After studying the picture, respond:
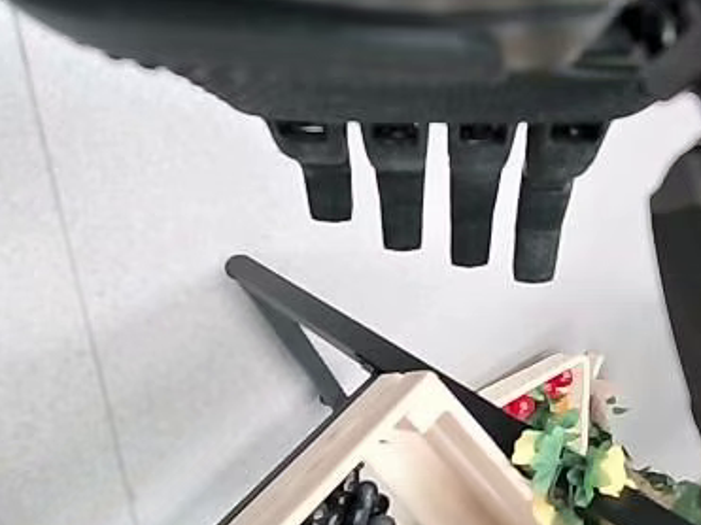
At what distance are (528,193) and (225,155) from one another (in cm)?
58.3

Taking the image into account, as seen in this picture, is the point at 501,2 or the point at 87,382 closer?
the point at 501,2

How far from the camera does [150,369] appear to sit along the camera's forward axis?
683 mm

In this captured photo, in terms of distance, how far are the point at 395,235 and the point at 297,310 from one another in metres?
0.433

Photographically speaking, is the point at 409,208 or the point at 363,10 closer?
the point at 363,10

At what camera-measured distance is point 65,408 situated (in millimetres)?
641

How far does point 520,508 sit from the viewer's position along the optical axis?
1.226 feet

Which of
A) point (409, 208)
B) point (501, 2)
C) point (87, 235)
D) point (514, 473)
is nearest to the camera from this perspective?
point (501, 2)

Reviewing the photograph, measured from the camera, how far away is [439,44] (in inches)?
2.26

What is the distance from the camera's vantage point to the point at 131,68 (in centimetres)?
59.0

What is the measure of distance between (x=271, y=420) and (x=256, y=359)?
0.103 metres

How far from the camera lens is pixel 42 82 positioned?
554mm

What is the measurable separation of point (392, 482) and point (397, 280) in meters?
0.473

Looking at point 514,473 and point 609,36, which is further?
point 514,473

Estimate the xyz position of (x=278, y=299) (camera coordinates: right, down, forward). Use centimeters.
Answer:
(-7.2, 3.7, 61.3)

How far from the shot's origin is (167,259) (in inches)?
25.99

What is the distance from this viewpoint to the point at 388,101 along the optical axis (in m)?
0.078

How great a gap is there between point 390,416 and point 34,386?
42.5cm

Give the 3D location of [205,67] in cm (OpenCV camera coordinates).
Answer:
(-1.5, -2.1, 6.7)

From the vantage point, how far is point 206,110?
64.2cm

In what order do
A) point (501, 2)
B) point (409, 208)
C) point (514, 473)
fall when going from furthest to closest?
1. point (514, 473)
2. point (409, 208)
3. point (501, 2)

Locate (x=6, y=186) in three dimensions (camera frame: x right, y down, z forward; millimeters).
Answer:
(-299, -66, 560)

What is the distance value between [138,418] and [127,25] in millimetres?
699
